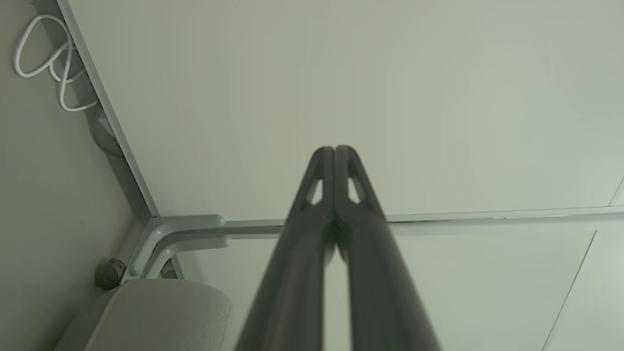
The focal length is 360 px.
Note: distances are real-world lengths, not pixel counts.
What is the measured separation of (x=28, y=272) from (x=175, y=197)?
318 millimetres

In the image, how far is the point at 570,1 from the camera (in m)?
0.557

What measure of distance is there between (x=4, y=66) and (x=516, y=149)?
0.995 meters

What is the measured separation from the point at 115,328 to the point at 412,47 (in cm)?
72.4

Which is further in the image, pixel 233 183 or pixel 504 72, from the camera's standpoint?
pixel 233 183

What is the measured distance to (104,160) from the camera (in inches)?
34.02

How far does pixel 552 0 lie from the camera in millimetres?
560

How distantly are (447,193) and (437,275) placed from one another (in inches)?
11.45

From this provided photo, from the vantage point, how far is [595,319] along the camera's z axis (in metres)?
1.119

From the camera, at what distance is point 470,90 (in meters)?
0.685

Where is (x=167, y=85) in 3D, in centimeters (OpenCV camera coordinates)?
(-28.9, -18.1, 72.2)

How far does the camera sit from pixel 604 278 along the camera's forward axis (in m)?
0.984

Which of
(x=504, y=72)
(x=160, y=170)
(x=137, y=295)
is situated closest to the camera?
(x=504, y=72)

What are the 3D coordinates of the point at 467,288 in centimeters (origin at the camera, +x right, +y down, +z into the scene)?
(46.0, 33.3, 105.5)

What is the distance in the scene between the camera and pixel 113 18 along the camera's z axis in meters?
0.639

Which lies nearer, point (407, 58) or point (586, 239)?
point (407, 58)

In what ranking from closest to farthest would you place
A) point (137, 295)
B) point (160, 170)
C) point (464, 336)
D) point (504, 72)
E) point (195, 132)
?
point (504, 72), point (137, 295), point (195, 132), point (160, 170), point (464, 336)

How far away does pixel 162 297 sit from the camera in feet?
2.334

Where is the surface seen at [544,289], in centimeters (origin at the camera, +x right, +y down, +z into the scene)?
(69.2, 34.3, 103.8)

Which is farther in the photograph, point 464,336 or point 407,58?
point 464,336

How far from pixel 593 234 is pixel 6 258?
4.121 ft

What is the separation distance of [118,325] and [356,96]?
1.950ft

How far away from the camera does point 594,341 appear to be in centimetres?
120.3
